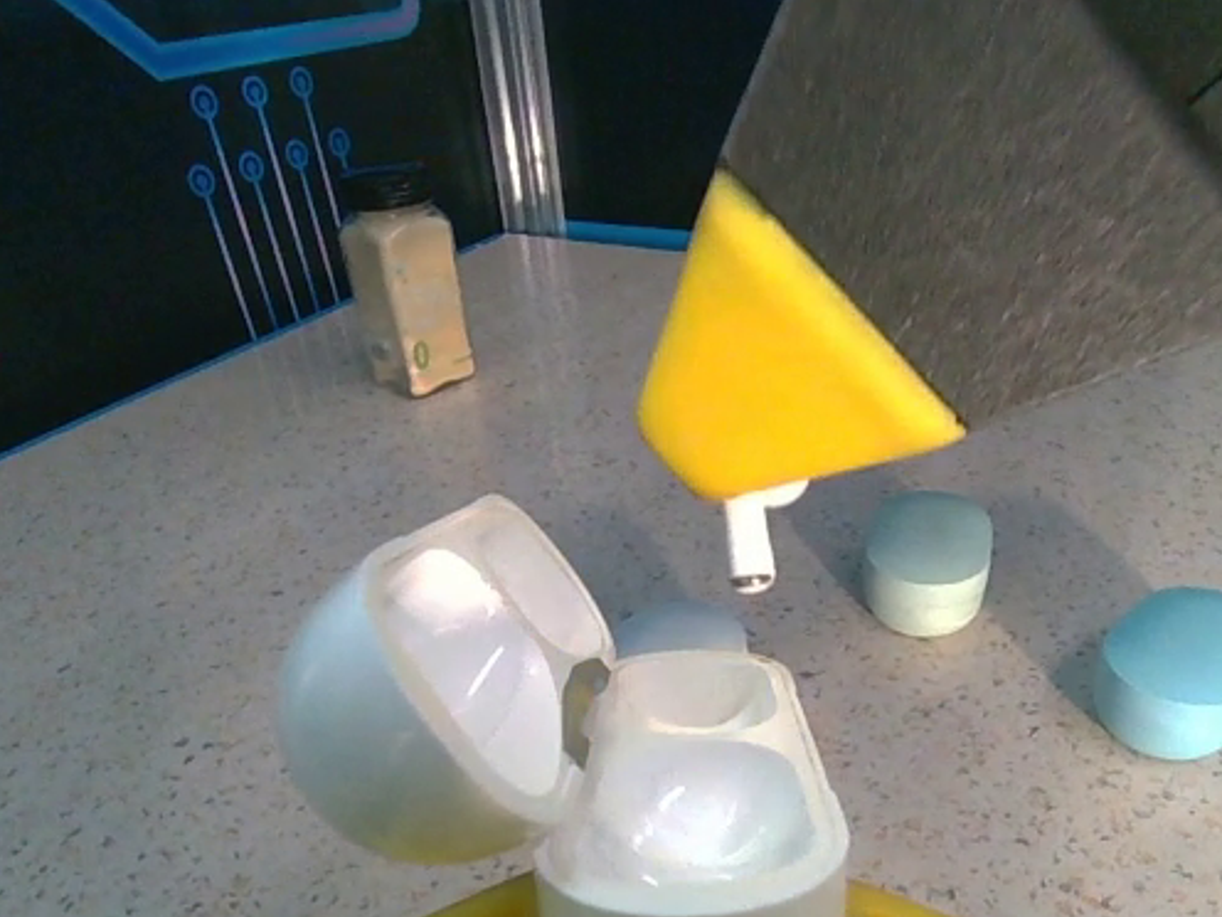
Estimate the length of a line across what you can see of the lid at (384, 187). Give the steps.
Actual span ~ 3.7 cm
Edges: (344, 193), (424, 182)
Span in the image = sqrt((424 - 344)**2 + (193 - 182)**2) = 81 px
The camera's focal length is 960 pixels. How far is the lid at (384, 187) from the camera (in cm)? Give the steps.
Distance = focal length * actual span / span in the image = 960 * 3.7 / 81 = 43.9 cm
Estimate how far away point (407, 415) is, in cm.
47.7
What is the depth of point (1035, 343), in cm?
9.1
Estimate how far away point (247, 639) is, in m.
0.331
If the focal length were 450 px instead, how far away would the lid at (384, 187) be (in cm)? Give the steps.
Distance = focal length * actual span / span in the image = 450 * 3.7 / 81 = 20.6 cm
